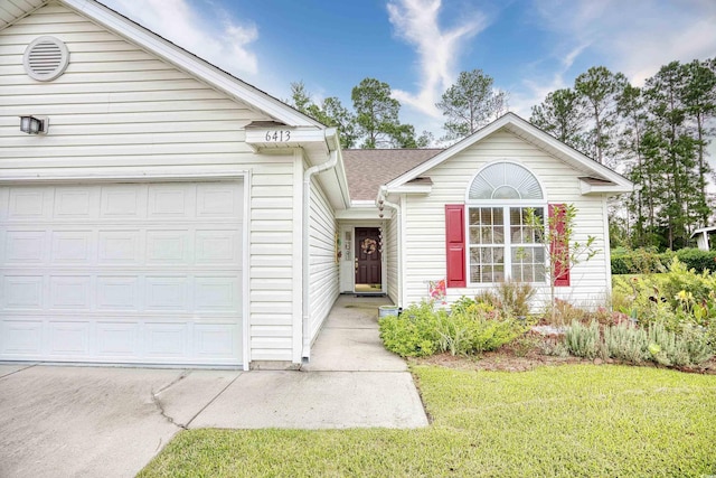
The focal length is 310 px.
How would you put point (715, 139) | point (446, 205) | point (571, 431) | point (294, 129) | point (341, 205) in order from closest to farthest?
point (571, 431), point (294, 129), point (446, 205), point (341, 205), point (715, 139)

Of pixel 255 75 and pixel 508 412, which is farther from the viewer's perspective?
pixel 255 75

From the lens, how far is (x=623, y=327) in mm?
4039

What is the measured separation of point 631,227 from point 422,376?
25760 millimetres

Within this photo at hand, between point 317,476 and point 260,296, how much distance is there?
7.22 feet

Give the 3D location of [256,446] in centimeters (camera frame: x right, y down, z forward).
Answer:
(-70, 143, 212)

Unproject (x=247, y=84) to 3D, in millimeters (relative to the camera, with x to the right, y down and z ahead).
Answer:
(-1289, -1806, 3590)

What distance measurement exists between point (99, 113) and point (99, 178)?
2.62 feet

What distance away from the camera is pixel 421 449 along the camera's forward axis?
6.79 ft

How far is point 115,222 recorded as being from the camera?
12.6ft

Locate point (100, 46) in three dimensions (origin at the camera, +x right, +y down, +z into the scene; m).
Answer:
(-3.17, -2.36, 3.77)

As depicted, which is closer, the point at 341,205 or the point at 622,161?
the point at 341,205

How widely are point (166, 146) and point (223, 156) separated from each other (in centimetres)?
71

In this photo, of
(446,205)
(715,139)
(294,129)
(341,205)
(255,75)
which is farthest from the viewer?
(715,139)

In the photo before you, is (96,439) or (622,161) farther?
(622,161)

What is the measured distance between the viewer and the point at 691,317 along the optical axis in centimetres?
418

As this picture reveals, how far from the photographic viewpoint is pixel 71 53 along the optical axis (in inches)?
149

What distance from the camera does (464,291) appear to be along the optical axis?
6387mm

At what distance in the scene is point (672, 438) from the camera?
2143mm

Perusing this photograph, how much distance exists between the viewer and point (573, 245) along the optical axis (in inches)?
247

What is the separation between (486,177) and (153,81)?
5.96 meters

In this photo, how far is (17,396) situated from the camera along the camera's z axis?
2936 millimetres

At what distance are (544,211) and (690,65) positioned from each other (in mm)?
23201
